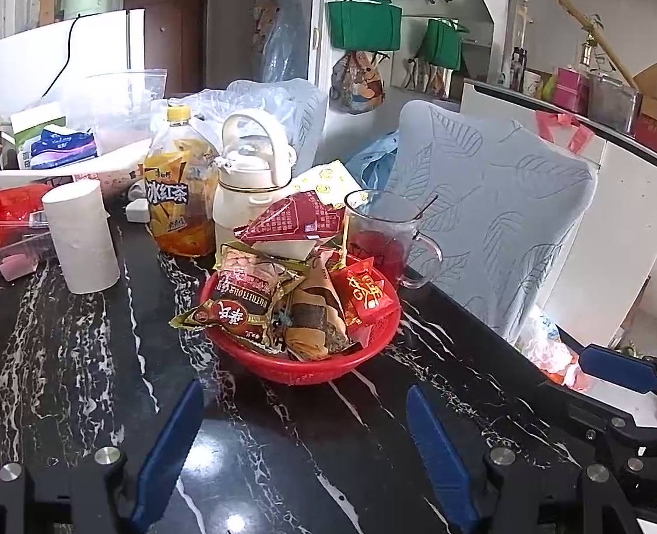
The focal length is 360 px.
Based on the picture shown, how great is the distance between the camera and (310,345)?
28.6 centimetres

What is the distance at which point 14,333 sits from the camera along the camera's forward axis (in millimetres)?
297

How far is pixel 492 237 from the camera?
0.61 metres

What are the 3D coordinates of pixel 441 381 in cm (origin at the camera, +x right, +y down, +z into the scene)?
(11.1, 10.9, 32.4)

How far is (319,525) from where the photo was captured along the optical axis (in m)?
0.20

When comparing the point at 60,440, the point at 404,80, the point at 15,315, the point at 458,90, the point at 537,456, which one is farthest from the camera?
the point at 458,90

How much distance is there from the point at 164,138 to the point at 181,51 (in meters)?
3.71

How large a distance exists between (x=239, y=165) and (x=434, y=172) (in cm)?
48.0

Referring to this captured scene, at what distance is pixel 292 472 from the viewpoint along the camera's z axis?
23.3cm

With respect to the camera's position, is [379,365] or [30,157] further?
[30,157]

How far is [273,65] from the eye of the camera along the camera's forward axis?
2005 millimetres

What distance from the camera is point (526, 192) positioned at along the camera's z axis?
57.2 cm

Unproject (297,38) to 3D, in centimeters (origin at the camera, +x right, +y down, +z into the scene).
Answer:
(-16.6, -141.6, 188.7)

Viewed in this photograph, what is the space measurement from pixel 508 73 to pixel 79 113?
176.3 centimetres

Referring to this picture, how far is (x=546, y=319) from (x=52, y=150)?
1905 mm

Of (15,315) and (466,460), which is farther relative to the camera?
(15,315)

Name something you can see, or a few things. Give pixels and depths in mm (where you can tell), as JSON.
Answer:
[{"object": "yellow-capped iced tea bottle", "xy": [178, 199], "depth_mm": 410}, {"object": "dark red triangular pouch", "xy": [288, 222], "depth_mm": 269}, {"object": "round red plastic mesh basket", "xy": [303, 366]}, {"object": "black white-veined marble tabletop", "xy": [70, 362], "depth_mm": 283}, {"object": "cream kettle", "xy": [250, 176], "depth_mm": 351}, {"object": "white paper roll", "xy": [81, 234], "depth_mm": 338}]

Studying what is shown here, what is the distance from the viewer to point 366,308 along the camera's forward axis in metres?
0.31
